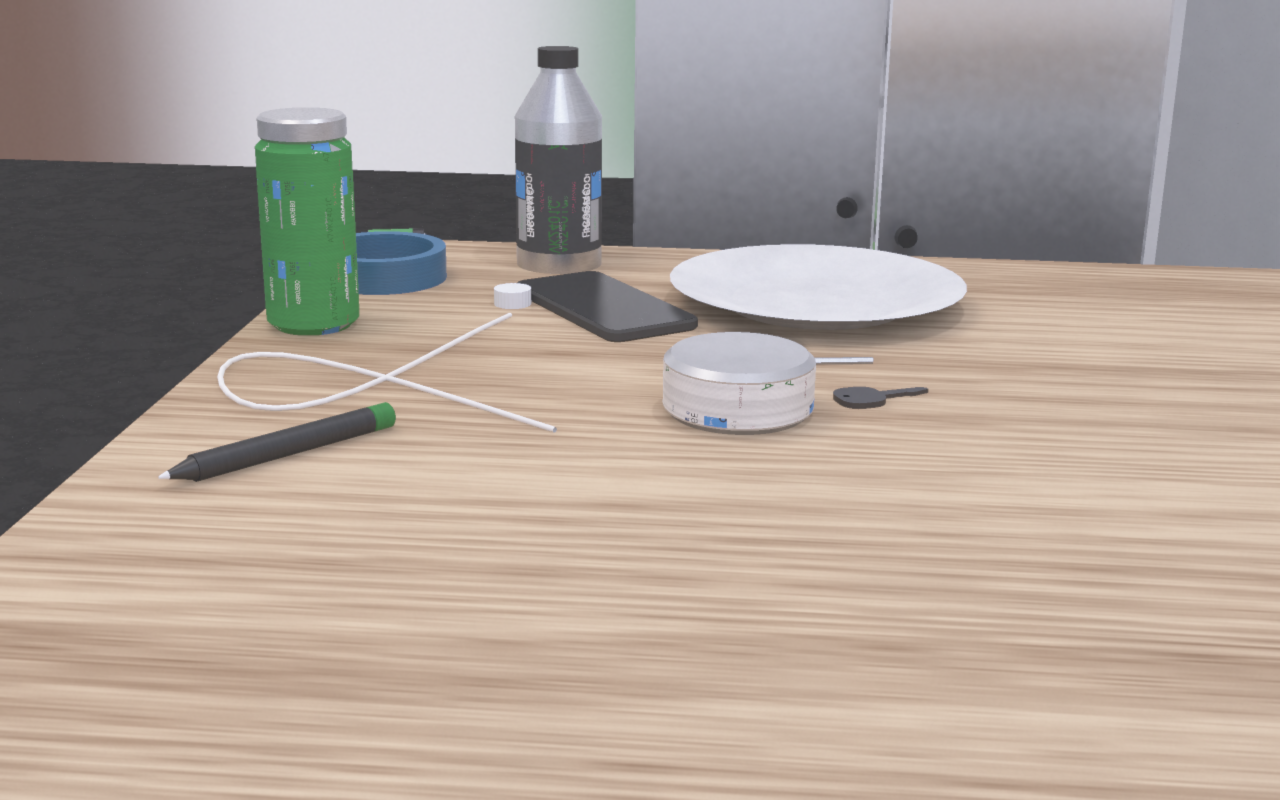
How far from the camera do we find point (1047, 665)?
0.615 metres

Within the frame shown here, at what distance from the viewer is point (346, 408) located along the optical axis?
886mm

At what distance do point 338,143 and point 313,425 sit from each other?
24.3 centimetres

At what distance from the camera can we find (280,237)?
3.250 feet

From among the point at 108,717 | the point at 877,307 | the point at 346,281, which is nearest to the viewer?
the point at 108,717

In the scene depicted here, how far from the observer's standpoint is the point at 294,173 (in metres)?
0.975

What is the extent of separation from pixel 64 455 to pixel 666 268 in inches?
83.89

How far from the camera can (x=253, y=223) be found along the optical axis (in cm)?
484.4

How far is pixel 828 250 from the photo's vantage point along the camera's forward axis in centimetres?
118.2

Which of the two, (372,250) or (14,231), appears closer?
(372,250)

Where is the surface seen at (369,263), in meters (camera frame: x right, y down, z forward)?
(-0.190, -0.096, 1.102)

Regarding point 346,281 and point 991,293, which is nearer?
point 346,281

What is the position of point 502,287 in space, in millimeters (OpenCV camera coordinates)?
(-95, -78, 1089)

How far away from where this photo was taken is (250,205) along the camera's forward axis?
508.5 centimetres

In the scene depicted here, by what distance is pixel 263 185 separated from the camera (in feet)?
3.238

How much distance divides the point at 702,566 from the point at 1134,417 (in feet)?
1.057

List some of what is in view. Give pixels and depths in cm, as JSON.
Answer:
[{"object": "cap", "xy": [512, 296], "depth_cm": 107.7}, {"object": "phone", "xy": [608, 306], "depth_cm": 105.9}]

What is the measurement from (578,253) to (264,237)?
0.257 m
